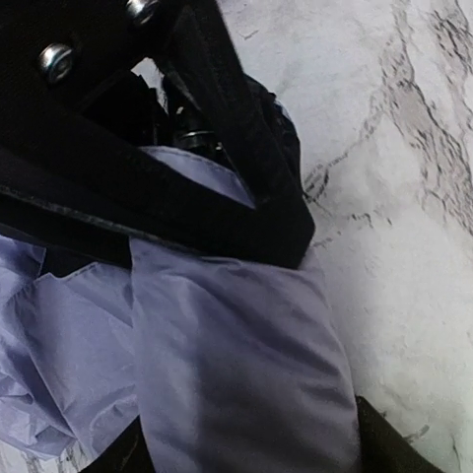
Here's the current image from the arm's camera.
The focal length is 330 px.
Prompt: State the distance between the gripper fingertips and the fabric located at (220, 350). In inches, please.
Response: 1.6 inches.

